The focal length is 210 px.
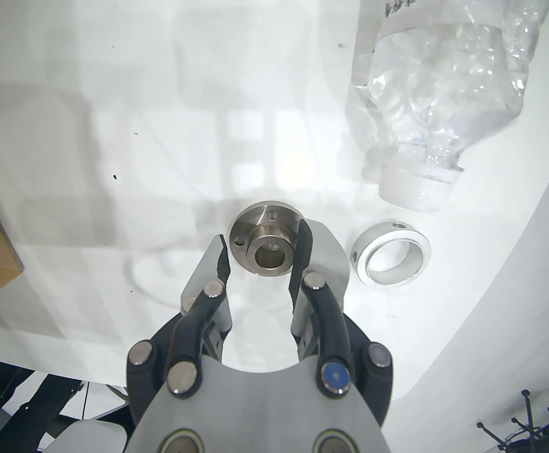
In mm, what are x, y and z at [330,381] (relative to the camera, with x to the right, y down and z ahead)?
(16, 40, 53)

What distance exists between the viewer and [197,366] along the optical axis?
0.06m

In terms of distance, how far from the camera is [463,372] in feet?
4.29

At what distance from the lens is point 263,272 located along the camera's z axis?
0.14m

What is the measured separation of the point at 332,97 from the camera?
0.360 feet

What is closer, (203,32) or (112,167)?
(203,32)

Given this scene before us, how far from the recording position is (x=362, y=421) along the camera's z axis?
4.8 centimetres

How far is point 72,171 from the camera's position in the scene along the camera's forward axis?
0.436ft

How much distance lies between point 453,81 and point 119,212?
7.72 inches

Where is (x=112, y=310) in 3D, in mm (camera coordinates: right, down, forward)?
(-149, 80, 193)

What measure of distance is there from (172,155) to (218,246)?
6.4 centimetres

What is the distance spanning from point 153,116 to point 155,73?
0.02m

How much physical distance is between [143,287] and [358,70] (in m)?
0.22

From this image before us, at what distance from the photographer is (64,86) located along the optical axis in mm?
109

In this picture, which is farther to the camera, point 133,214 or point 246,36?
point 133,214

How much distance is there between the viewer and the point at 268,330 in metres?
0.20

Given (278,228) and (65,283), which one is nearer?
(278,228)

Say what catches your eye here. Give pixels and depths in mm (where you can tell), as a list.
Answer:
- steel flanged hub (266, 247): 134 mm
- silver ring collar (390, 254)
- clear plastic bottle (437, 94)
